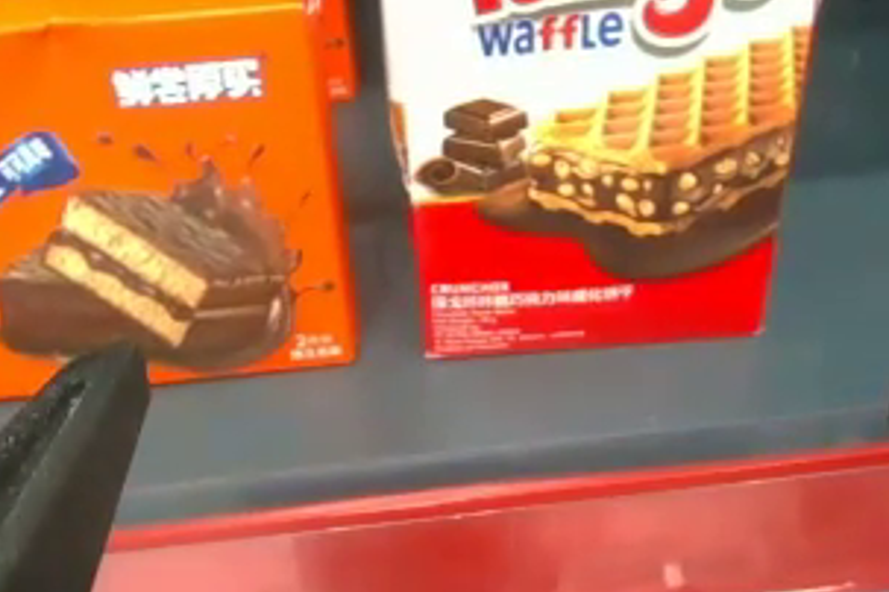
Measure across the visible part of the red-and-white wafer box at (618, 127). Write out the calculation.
True size ≈ 10.0 cm
Endpoints: (394, 127), (796, 127)
Size in the image = 796 - 394 = 402 px
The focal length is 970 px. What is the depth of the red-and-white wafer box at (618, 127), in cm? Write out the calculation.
Distance from the camera = focal length * true size / size in the image = 970 * 10.0 / 402 = 24.1 cm
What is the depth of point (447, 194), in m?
0.245
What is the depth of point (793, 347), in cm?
27.7
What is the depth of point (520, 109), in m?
0.232
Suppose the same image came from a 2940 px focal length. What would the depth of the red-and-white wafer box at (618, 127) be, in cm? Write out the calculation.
Distance from the camera = focal length * true size / size in the image = 2940 * 10.0 / 402 = 73.1 cm
